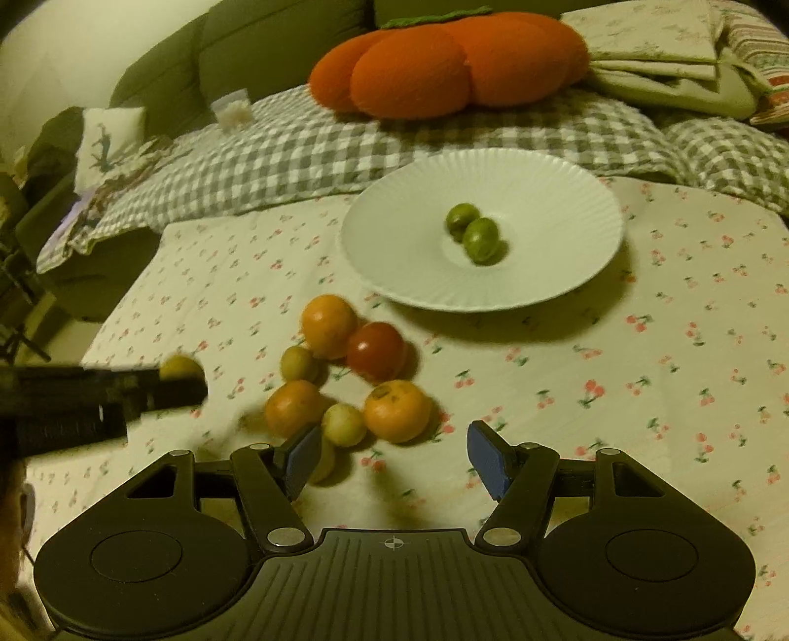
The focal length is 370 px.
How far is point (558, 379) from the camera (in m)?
0.194
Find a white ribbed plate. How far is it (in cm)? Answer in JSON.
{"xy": [542, 196], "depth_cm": 27.4}
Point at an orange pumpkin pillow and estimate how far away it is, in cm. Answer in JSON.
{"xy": [444, 59], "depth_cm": 27.8}
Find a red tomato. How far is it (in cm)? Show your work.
Pixel: (376, 351)
Edges: (356, 331), (398, 374)
Size in pixels = √((398 − 356)² + (374 − 331)²) = 60 px
Physical size ≈ 3.5 cm
Depth = focal length × physical size / size in pixels = 370 × 3.5 / 60 = 21.6 cm
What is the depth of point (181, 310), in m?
0.338
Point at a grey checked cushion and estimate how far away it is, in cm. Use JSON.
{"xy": [394, 138], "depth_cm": 35.8}
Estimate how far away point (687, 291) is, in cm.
20.4
